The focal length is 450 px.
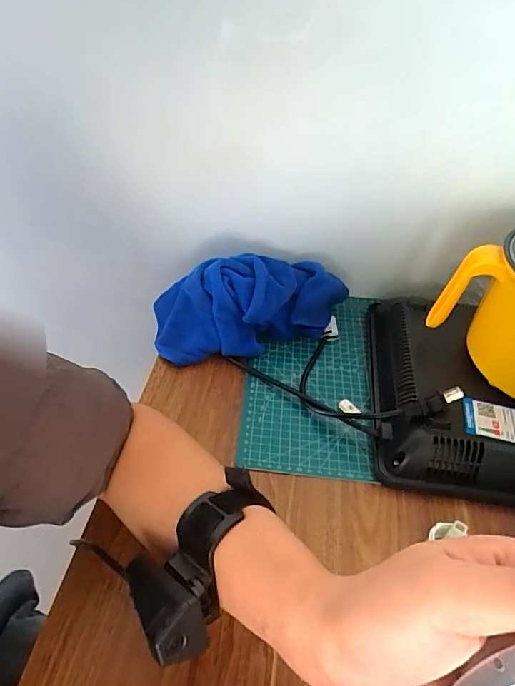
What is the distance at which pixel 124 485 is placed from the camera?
31.9 centimetres

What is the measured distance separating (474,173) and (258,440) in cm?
33.2

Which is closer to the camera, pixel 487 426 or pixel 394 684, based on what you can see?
pixel 394 684

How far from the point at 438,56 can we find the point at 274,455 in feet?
1.134

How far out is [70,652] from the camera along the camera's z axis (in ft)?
1.040

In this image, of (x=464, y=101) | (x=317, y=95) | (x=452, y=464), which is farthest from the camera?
(x=452, y=464)

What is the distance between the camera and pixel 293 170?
442 millimetres

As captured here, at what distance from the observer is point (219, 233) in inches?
24.93

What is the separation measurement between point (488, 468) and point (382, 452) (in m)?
0.096

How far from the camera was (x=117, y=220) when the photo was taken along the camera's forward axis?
669 mm

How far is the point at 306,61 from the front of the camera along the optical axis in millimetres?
236

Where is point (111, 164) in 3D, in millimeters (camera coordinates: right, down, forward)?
(-189, -230, 587)

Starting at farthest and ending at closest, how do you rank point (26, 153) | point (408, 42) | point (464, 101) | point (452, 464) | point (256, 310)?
point (26, 153)
point (256, 310)
point (452, 464)
point (464, 101)
point (408, 42)

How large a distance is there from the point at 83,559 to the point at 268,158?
0.394m

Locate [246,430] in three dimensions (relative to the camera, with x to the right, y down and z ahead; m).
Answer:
(-0.012, 0.093, 0.473)

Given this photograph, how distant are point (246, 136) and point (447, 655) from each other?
404 millimetres

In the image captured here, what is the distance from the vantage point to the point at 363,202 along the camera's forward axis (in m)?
0.476

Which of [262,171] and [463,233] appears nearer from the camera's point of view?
[262,171]

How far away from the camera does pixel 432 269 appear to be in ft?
1.964

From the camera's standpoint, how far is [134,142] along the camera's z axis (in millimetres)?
532

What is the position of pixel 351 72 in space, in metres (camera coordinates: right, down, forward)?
(0.048, -0.140, 0.239)

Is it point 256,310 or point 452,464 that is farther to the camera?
point 256,310

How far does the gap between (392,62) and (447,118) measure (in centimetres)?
13.1
